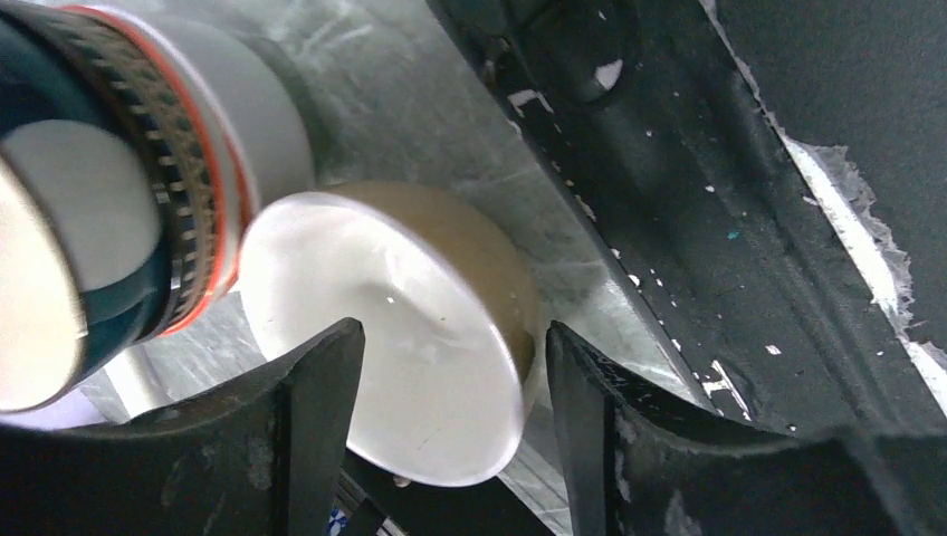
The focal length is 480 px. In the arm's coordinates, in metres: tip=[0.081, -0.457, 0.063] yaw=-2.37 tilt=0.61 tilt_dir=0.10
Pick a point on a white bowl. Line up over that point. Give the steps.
White bowl: pixel (391, 346)
Spot straight below the gripper: (521, 258)
Offset right in the picture ≈ -0.050 m
Offset up in the picture ≈ -0.047 m
Picture right, in the arm's axes = (cos(yaw), sin(yaw)) = (cos(-2.37), sin(-2.37)) = (-0.717, -0.697)
Picture up, in the arm's axes = (-sin(yaw), cos(yaw)) = (0.697, -0.717)
Move = offset right · picture right + offset up · picture up = -0.050 · (-0.717, -0.697) + (-0.047) · (0.697, -0.717) = (0.003, 0.069) m
Target = tip + move = (0.081, -0.457) + (0.003, 0.069) = (0.084, -0.388) m
Length of the move = √(0.003² + 0.069²) = 0.069 m
Lined up before moving (within 0.02 m)? 0.069 ≥ 0.02, so no
